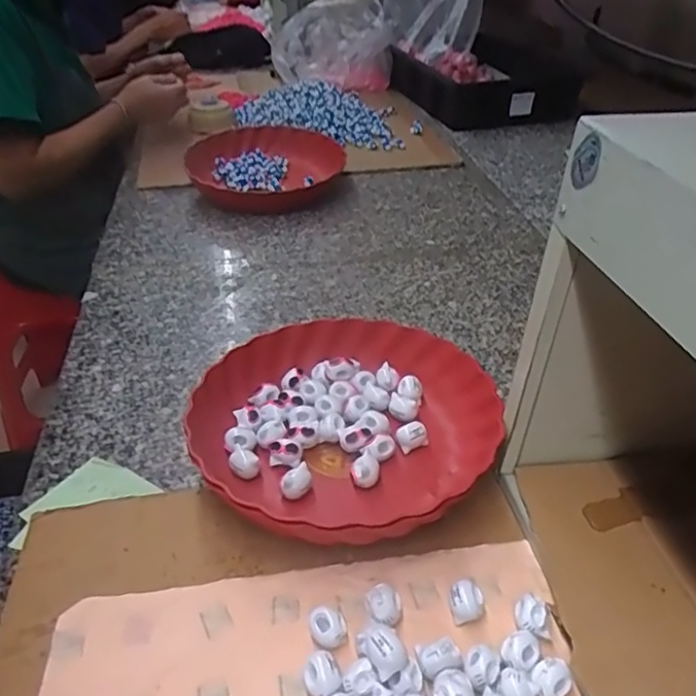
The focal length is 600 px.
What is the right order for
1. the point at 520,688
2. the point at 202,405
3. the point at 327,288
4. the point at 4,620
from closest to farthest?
the point at 520,688 < the point at 4,620 < the point at 202,405 < the point at 327,288

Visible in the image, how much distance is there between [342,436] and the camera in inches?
19.06

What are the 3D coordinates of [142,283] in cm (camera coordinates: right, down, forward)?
(-23.8, -7.5, 70.0)

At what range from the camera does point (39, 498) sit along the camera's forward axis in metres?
0.457

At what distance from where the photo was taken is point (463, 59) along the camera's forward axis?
121.5 cm

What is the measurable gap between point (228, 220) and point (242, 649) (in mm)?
571

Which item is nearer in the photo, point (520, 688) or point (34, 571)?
point (520, 688)

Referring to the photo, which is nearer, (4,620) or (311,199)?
(4,620)

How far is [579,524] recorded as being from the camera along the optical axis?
0.427 meters

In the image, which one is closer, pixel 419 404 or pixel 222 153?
pixel 419 404

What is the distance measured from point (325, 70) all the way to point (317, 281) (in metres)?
0.697

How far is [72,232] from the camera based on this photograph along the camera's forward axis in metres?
0.990

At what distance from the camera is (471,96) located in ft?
3.574

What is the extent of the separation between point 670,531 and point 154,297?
21.48 inches

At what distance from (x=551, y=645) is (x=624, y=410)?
21.1 centimetres

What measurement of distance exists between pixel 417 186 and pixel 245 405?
532 millimetres

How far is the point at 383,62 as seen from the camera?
1.234m

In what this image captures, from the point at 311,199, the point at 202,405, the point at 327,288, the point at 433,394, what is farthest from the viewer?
the point at 311,199

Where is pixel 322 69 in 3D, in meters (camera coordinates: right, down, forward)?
(-0.051, -0.562, 1.220)

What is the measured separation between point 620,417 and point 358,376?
0.219m

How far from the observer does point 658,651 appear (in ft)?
1.177

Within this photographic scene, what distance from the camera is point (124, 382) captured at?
570 mm

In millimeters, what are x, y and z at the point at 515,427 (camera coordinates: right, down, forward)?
(121, 58, 437)
